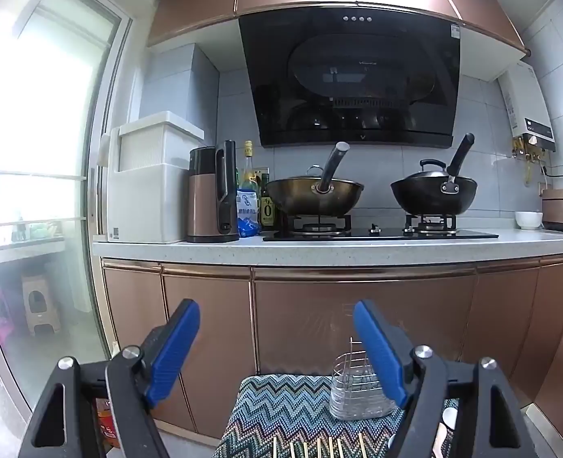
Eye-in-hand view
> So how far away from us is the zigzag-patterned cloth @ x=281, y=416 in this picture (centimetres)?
40.9 centimetres
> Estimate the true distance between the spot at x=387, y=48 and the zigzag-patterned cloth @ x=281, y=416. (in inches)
45.1 inches
